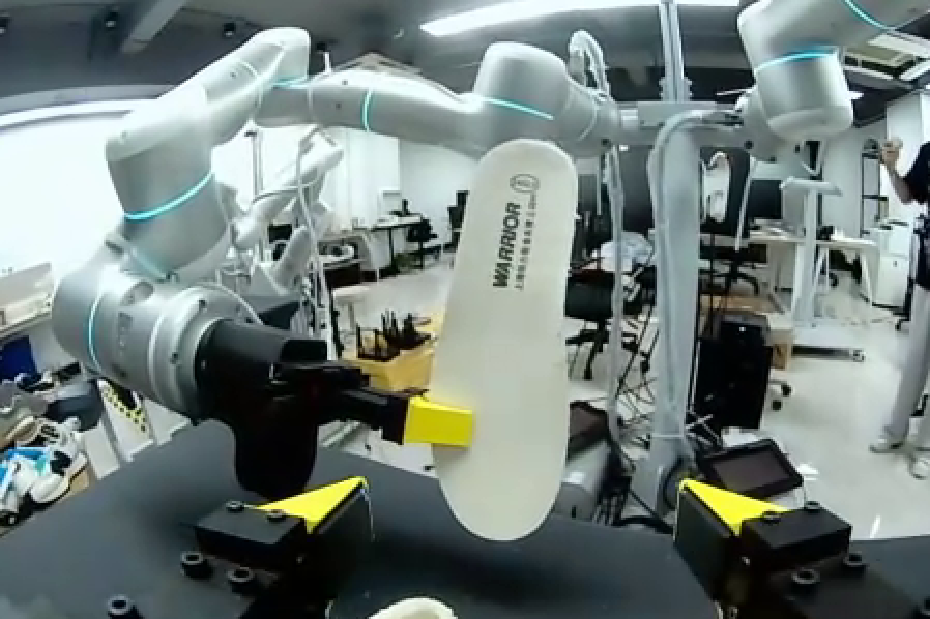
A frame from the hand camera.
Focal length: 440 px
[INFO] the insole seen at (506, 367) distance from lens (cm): 25.4
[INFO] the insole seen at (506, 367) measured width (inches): 2.9
